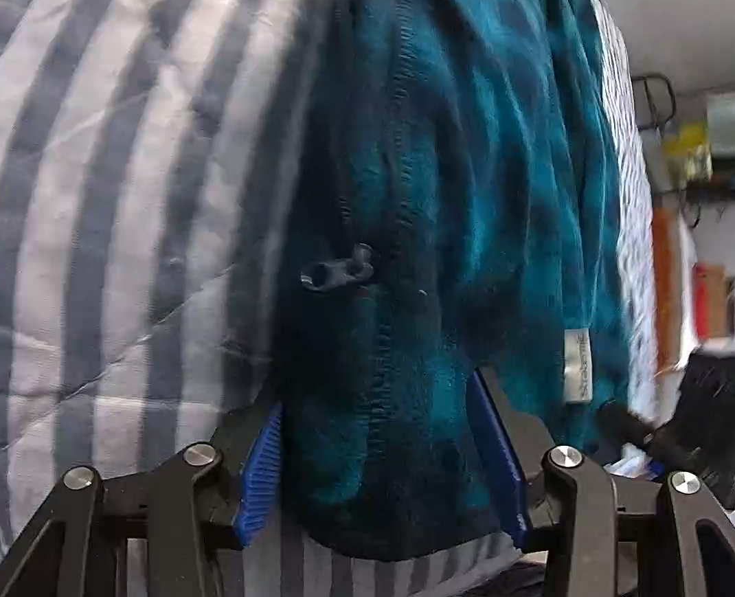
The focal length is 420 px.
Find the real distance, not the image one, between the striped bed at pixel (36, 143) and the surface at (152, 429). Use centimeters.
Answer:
My estimate is 7.3 cm.
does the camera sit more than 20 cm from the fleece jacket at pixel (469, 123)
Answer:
No.
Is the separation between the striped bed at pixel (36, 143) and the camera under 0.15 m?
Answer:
Yes.
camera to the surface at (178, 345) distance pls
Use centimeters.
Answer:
It's 9.7 cm away.
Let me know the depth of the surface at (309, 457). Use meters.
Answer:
Around 0.101 m.
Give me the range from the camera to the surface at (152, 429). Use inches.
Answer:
Maybe 3.6 in.
